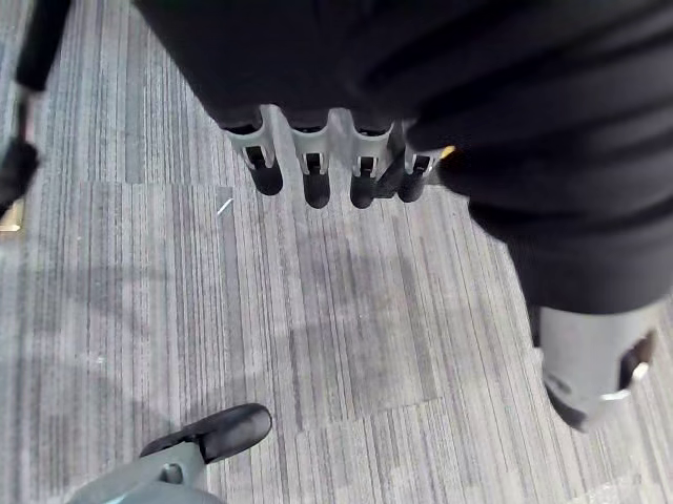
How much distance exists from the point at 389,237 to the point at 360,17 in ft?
2.148

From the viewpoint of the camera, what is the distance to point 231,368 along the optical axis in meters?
0.560

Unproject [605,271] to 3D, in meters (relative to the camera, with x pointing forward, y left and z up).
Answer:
(0.064, -0.050, 0.000)

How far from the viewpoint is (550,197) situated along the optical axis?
0.204 ft

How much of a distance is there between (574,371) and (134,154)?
0.724 meters

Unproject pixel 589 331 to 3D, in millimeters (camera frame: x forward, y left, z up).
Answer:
(72, -53, -13)

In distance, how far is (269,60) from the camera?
76 mm

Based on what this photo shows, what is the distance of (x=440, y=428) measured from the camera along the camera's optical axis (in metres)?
0.650

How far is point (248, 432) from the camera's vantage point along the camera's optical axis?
51.5cm

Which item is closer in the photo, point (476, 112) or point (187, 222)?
point (476, 112)

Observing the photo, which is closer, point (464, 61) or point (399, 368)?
point (464, 61)

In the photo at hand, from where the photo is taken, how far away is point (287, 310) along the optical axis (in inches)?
23.75

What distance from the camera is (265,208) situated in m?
0.632

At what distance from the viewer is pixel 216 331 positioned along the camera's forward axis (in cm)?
56.9

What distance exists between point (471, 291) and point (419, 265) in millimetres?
142

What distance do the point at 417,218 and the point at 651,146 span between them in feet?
2.319

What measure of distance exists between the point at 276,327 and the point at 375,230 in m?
0.287

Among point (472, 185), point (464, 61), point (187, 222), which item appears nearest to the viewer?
point (464, 61)

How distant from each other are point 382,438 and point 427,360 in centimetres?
17.2

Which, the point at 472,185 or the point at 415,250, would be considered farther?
the point at 415,250

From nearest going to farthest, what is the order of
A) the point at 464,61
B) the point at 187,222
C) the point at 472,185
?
the point at 464,61
the point at 472,185
the point at 187,222

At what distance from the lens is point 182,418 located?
1.744ft

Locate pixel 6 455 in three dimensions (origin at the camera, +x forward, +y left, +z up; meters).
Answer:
(0.456, 0.476, -0.261)
